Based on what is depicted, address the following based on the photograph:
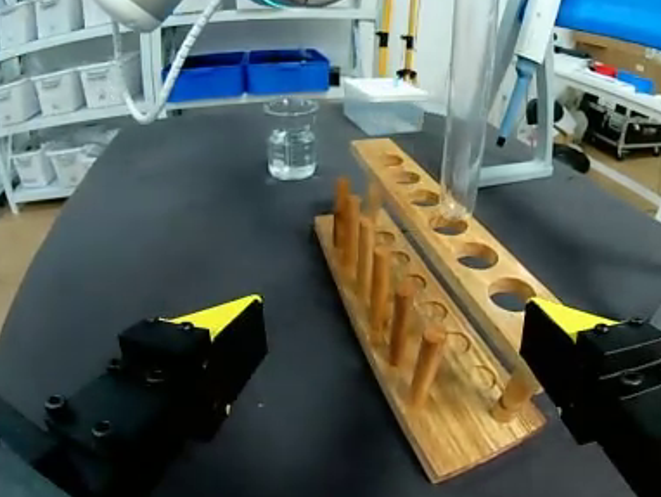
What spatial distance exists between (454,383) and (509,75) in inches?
116.28

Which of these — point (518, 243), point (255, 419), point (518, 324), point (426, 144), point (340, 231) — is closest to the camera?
point (518, 324)

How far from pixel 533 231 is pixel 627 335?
1.003ft

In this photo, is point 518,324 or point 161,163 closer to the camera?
point 518,324

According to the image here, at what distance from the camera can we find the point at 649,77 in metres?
1.865

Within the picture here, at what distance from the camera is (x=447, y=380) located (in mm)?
192

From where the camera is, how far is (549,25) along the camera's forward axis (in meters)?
0.238

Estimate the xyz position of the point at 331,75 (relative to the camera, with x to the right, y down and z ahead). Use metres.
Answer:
(-0.017, -0.907, 1.782)

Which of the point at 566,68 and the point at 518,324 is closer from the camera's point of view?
the point at 518,324

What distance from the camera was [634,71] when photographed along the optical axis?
6.335ft

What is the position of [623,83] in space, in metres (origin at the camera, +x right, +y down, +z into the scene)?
(1.540, -0.811, 1.319)

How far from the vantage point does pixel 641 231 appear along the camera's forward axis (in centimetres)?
30.6

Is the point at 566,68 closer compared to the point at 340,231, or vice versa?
the point at 340,231

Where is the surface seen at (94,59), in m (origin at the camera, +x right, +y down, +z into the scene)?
(-1.569, -1.047, 1.731)

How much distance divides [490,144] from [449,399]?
1.532ft

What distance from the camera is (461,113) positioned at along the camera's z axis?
0.157 m

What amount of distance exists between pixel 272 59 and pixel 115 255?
1993 millimetres

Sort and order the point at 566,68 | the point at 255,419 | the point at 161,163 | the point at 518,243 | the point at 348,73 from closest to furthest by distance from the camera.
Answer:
the point at 255,419 → the point at 518,243 → the point at 161,163 → the point at 566,68 → the point at 348,73

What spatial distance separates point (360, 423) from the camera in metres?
0.189

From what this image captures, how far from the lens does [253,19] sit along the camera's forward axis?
1.892 m

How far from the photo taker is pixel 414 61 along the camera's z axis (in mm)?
2259

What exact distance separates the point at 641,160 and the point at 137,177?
3.702 meters

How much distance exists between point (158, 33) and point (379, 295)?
178.8 centimetres
